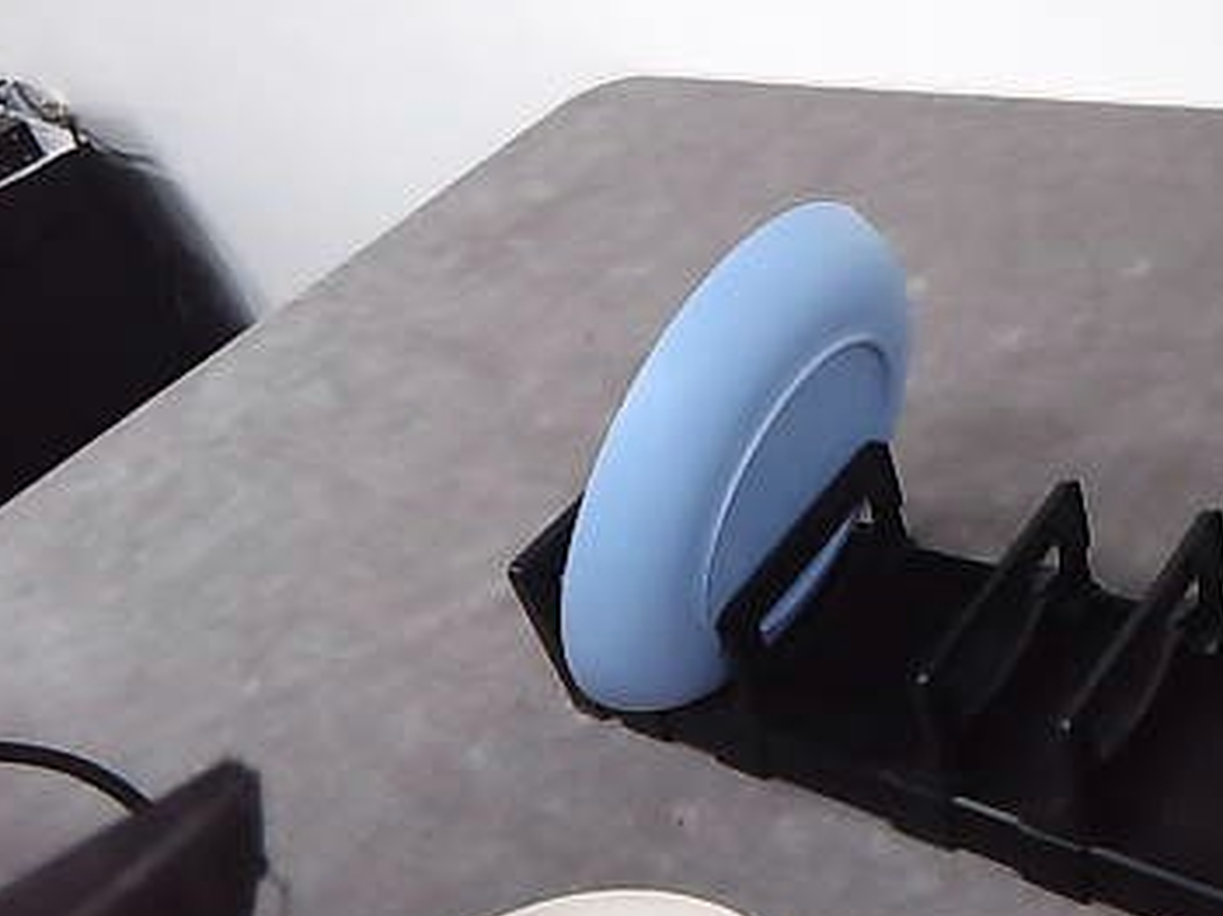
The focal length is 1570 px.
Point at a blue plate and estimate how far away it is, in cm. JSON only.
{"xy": [775, 374], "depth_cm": 50.7}
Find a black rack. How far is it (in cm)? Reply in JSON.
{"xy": [1113, 722], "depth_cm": 50.4}
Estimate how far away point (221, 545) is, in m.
0.819
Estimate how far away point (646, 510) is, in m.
0.493
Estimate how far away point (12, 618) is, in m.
0.823
